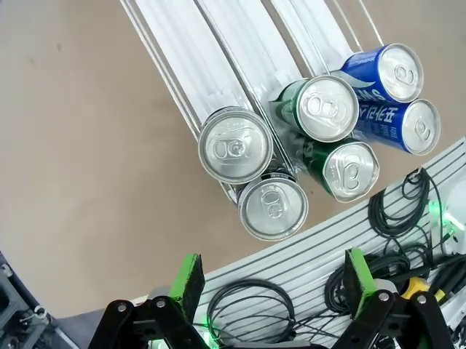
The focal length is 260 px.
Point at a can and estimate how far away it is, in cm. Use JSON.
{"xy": [235, 147], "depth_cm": 18.5}
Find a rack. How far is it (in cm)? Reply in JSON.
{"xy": [220, 54], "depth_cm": 29.5}
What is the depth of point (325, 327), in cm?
60.9
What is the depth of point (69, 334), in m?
1.605
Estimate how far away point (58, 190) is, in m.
0.347
